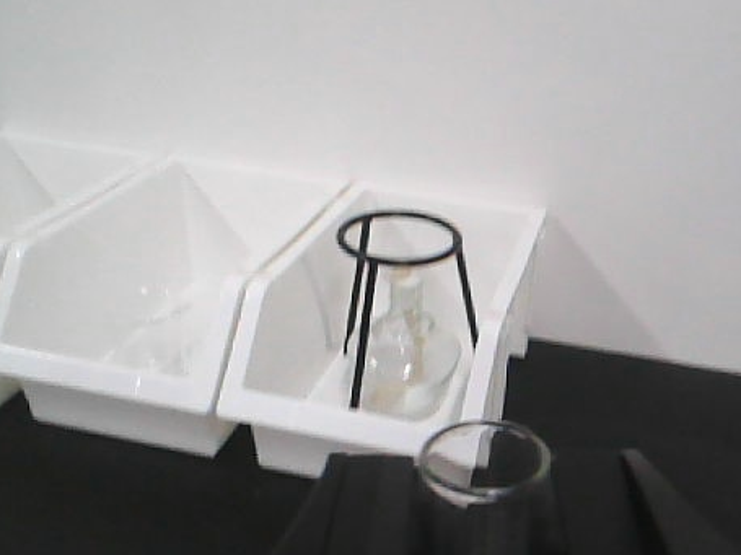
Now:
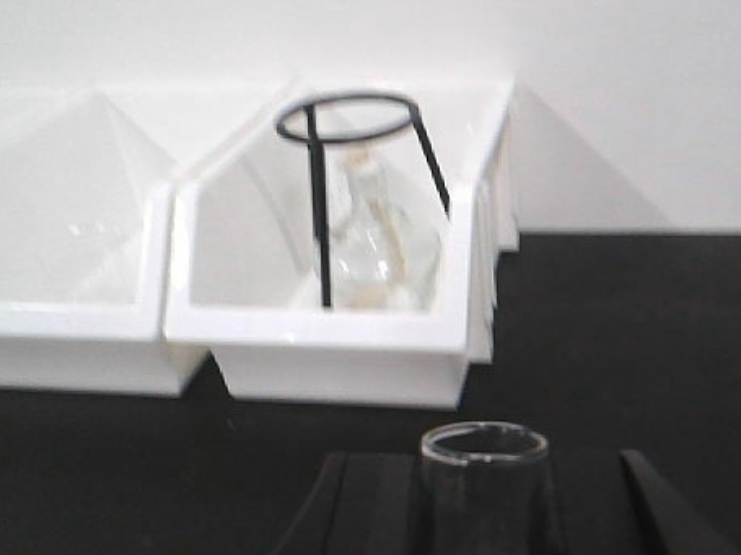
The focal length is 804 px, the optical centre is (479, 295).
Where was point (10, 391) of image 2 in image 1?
[67, 429]
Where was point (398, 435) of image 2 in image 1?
hidden
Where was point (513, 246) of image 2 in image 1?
[522, 353]
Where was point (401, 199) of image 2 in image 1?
[432, 309]
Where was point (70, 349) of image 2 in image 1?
[129, 404]
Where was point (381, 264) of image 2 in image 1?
[407, 366]
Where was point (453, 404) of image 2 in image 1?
hidden
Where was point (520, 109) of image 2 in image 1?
[545, 236]
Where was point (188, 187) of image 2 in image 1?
[256, 282]
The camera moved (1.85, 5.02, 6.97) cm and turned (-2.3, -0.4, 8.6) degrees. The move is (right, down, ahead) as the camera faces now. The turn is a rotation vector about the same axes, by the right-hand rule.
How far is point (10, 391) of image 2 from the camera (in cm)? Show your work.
Match in image 1: (67, 429)
Lens distortion: small
Without the rotation = (67, 429) rotated by (2.3, 0.4, -8.6) degrees = (99, 455)
Shift in x = 99 - 10 = 89 px
Pixels from centre = 99 - 479 = -380 px
Depth = (focal length × move right - pixels from centre × move ahead) / shift = (804 × 1.85 - (-380) × 6.97) / 89 = (1487.4 - (-2648.6)) / 89 = 4136 / 89 = 46.5 cm
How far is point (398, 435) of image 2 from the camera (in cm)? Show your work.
Match in image 1: hidden, so can't triangulate
Depth by eye ≈ 41.7 cm
